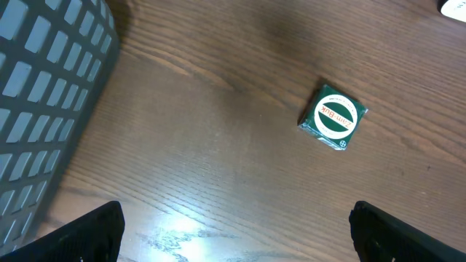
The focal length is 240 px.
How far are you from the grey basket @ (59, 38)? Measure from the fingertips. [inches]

Around 8.1 in, I'd say.

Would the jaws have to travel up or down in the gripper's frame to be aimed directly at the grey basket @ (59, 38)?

Shift up.

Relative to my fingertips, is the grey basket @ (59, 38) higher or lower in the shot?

In the shot, the grey basket @ (59, 38) appears higher than the fingertips.

